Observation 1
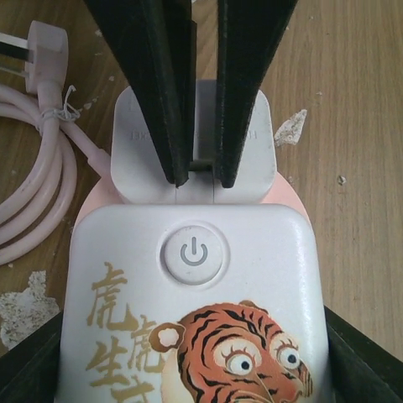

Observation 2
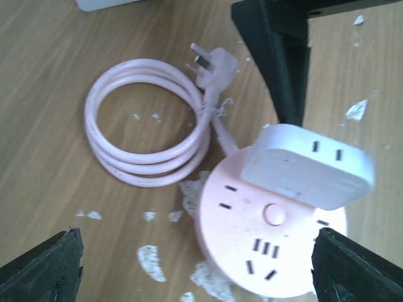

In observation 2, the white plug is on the right.
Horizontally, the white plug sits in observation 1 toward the left.
